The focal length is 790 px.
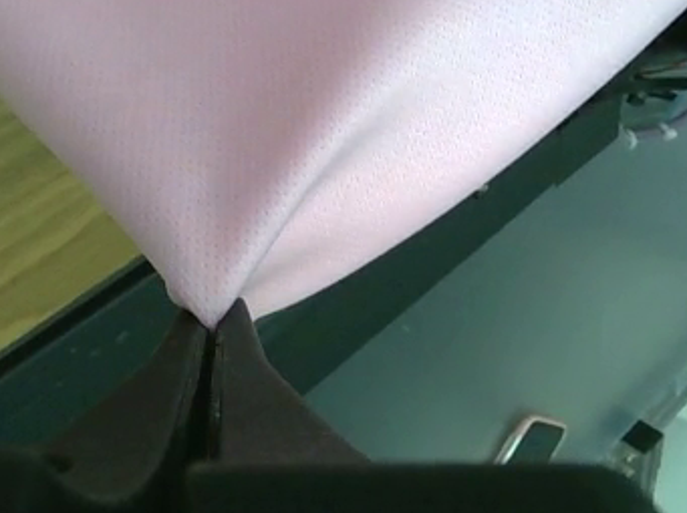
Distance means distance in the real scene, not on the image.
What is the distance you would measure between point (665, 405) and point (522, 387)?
34.4cm

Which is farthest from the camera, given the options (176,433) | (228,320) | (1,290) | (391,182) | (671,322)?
(671,322)

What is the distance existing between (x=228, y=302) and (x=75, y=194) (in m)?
0.162

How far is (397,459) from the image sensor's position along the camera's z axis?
20.42 inches

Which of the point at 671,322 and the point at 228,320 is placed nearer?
the point at 228,320

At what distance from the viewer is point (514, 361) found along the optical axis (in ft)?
1.889

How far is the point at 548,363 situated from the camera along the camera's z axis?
0.620 m

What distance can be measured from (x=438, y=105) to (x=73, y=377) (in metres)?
0.211

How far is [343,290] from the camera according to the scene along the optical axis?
396 mm

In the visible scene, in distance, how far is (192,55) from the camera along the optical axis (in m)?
0.142

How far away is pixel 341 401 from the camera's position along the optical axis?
0.444m

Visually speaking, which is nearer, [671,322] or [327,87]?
[327,87]

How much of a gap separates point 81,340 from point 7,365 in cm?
3.0

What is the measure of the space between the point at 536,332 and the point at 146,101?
1.578 ft

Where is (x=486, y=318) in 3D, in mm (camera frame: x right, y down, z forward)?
(89, 39, 520)

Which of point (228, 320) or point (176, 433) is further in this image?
point (228, 320)

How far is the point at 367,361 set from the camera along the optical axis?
0.444 m

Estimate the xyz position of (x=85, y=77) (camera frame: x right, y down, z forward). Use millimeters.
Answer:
(-48, -33, 141)

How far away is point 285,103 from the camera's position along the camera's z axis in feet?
0.450

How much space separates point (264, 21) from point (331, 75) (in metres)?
0.019

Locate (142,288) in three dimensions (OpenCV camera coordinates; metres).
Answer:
(-0.080, 0.013, 0.309)

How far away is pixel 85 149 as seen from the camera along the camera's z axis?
0.137 metres

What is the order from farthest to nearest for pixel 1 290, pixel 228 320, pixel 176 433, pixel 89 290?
1. pixel 89 290
2. pixel 1 290
3. pixel 228 320
4. pixel 176 433
